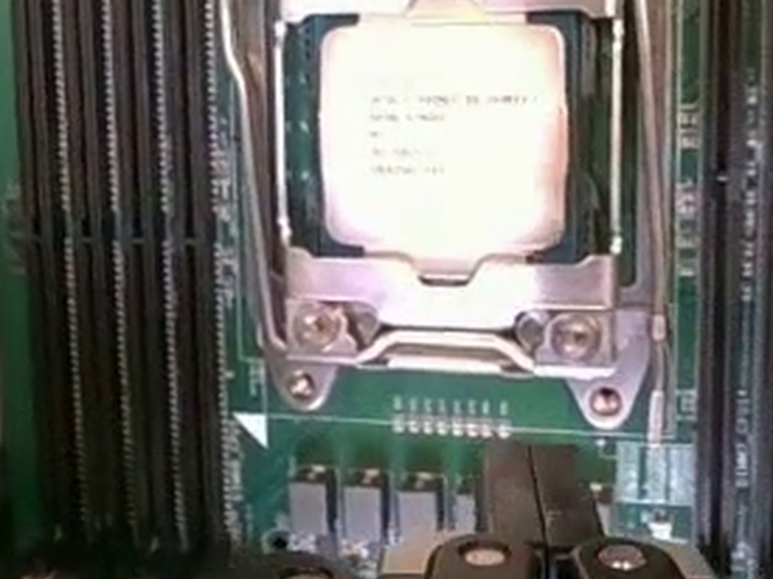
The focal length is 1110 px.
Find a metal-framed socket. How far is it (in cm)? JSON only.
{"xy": [451, 122], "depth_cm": 19.0}
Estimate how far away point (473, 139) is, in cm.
19.0
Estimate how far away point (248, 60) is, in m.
0.202
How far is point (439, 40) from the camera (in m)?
0.189
